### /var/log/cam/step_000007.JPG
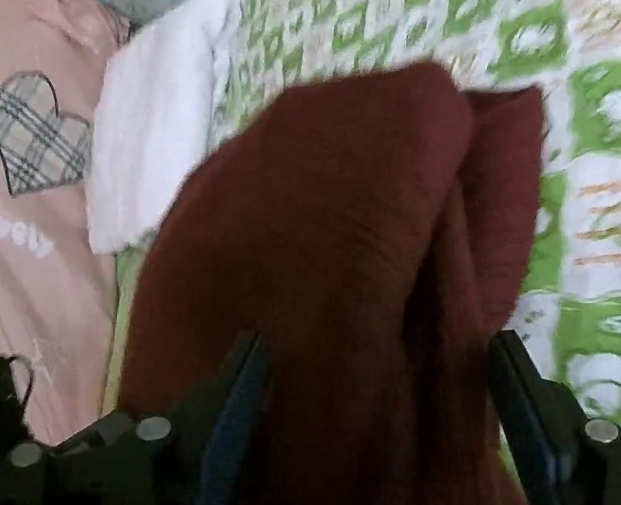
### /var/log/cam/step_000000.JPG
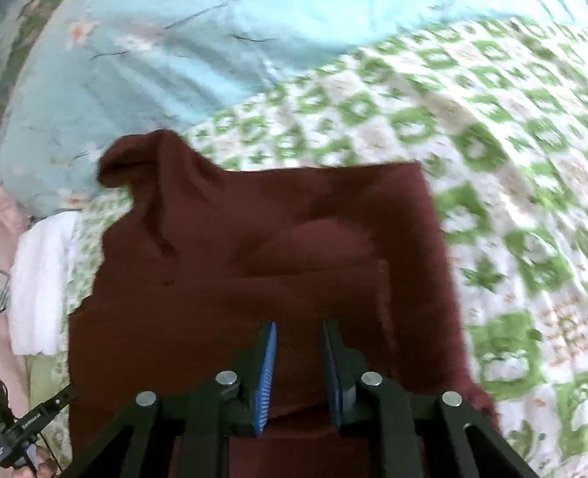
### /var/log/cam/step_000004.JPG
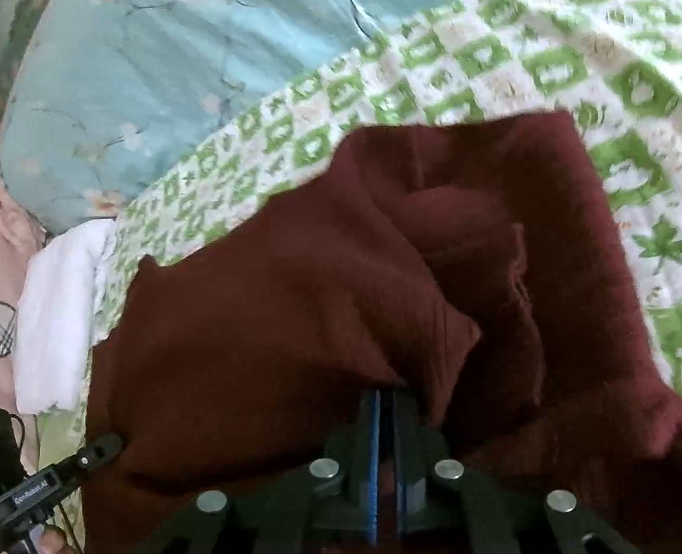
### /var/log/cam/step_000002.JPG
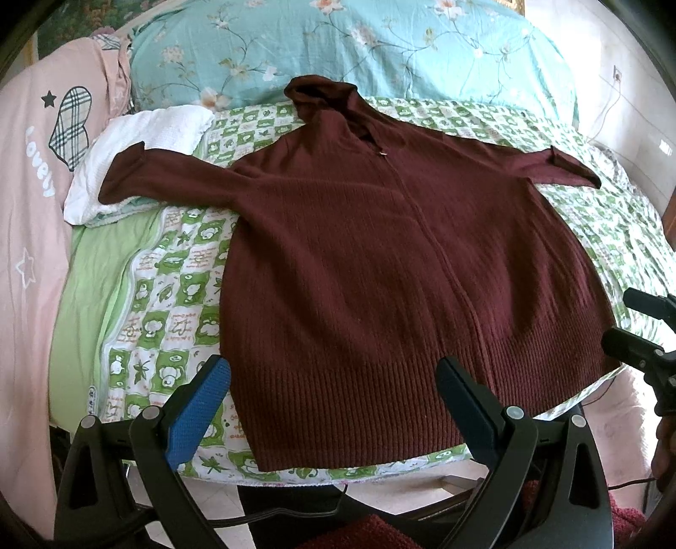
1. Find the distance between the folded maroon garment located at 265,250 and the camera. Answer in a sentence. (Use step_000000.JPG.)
Along the camera's viewing axis, the folded maroon garment located at 265,250 is 19 cm out.
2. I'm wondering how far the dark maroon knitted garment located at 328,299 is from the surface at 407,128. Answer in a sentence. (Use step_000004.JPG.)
The direct distance between the surface at 407,128 and the dark maroon knitted garment located at 328,299 works out to 13 cm.
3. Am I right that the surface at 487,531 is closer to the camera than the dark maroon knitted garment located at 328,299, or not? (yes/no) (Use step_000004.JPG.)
Yes.
